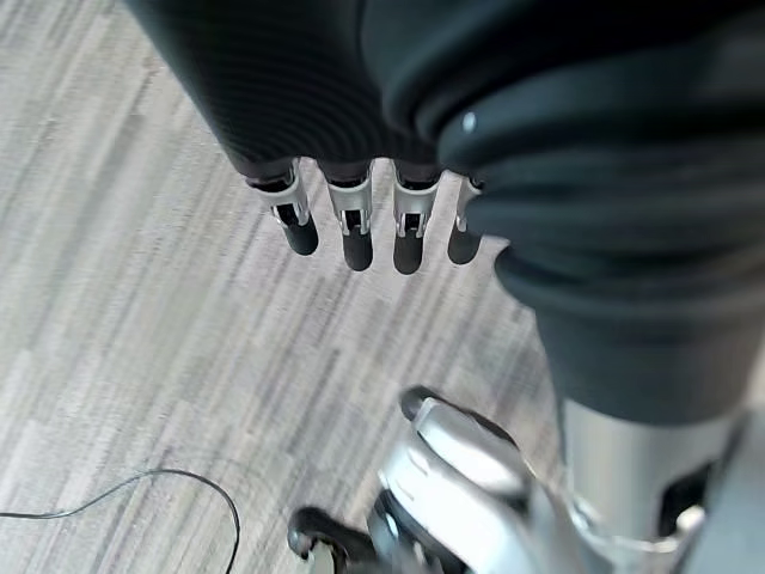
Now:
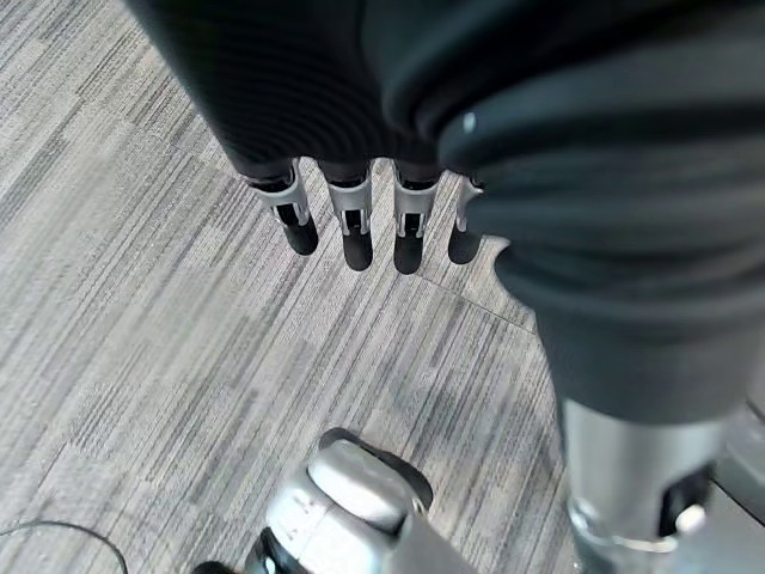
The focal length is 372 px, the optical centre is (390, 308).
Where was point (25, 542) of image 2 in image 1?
[152, 485]
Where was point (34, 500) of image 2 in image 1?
[156, 449]
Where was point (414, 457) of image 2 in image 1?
[498, 416]
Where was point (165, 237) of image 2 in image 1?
[242, 205]
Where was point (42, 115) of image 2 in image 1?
[118, 94]
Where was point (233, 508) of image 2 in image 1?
[325, 459]
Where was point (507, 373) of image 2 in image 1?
hidden
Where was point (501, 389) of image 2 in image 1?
hidden
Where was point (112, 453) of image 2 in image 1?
[218, 408]
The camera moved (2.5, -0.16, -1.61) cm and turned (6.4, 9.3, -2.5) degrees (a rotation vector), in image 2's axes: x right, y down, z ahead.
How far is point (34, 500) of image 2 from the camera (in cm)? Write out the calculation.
Same point in image 1: (156, 449)
Lens distortion: small
Without the rotation = (156, 449) rotated by (-6.4, -9.3, 2.5) degrees = (36, 508)
Shift in y = 508 - 500 = 8 px, too small to triangulate
Estimated depth ≈ 53.0 cm
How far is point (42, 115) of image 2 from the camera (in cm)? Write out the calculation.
Same point in image 1: (118, 94)
Lens distortion: small
Without the rotation = (118, 94) rotated by (-6.4, -9.3, 2.5) degrees = (44, 107)
Shift in y = 107 - 115 = -8 px, too small to triangulate
Estimated depth ≈ 62.6 cm
